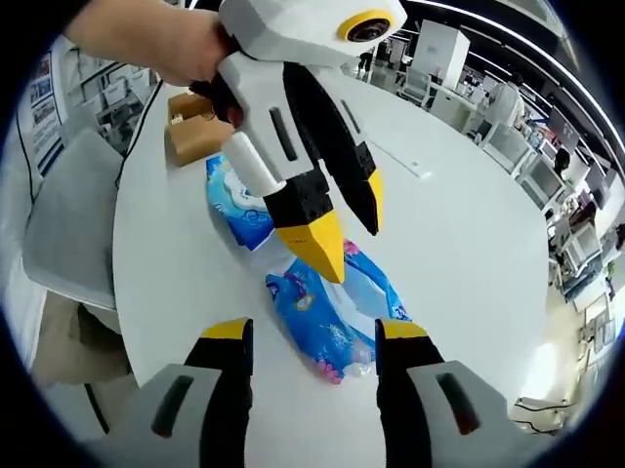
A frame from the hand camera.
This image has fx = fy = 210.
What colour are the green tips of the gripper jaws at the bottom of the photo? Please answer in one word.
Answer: Yellow
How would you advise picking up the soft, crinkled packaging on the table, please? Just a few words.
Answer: Pinch it gently, without squeezing hard.
What's the camera depth reading for the small brown cardboard box seen at (x=195, y=132) in mm?
Answer: 300 millimeters
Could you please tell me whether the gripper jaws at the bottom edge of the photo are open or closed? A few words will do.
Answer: They are open.
How far into the scene is the white table seen at (x=469, y=214), counting from the camera in mm?
Answer: 332 millimeters
